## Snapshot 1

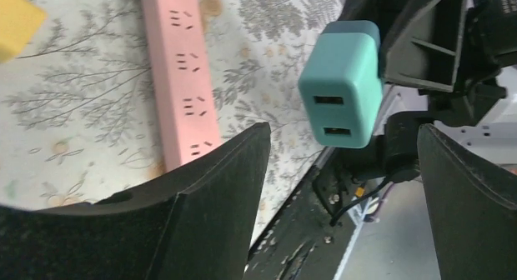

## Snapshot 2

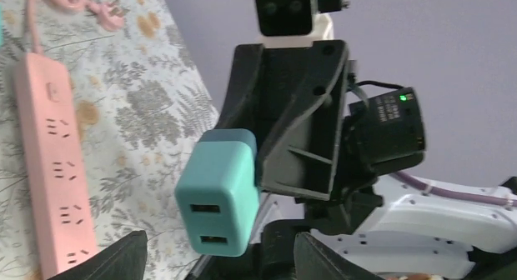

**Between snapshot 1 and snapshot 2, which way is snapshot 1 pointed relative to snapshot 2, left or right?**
left

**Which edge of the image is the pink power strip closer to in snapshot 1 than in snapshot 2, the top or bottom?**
top

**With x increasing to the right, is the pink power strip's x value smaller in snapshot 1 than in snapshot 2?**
no

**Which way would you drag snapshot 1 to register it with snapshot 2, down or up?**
down

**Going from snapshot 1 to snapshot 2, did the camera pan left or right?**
right

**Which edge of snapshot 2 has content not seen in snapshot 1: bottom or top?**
top

